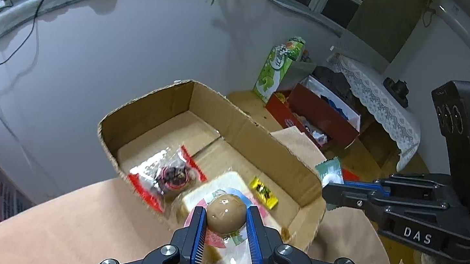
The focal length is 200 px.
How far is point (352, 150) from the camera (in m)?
0.880
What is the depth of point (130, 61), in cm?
45.7
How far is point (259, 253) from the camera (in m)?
0.078
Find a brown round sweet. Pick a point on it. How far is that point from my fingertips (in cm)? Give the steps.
Where the fingertips would meet: at (226, 213), depth ≈ 13.1 cm
Brown round sweet: at (227, 209), depth ≈ 11.6 cm
Forward = object depth − fingertip depth = 11.6 − 13.1 = -1.5 cm
Right of the fingertips ≈ 0.1 cm
Down from the fingertips ≈ -0.6 cm
Straight-line distance = √(forward² + right² + down²) = √((-1.5)² + 0.1² + (-0.6)²) = 1.6 cm
